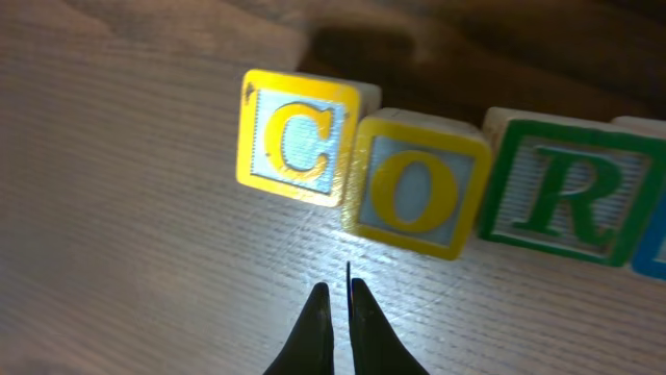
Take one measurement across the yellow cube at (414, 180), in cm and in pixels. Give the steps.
True size ≈ 2.9 cm
Edges: (352, 165), (481, 197)
Size in the image = sqrt((481 - 352)^2 + (197 - 165)^2) = 133 px
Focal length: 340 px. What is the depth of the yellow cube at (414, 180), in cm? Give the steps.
Depth = focal length * true size / size in the image = 340 * 2.9 / 133 = 7.4 cm
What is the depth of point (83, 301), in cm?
17.5
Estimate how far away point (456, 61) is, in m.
0.095
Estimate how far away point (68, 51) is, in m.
0.134
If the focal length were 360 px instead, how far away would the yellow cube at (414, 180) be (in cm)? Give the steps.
Depth = focal length * true size / size in the image = 360 * 2.9 / 133 = 7.8 cm
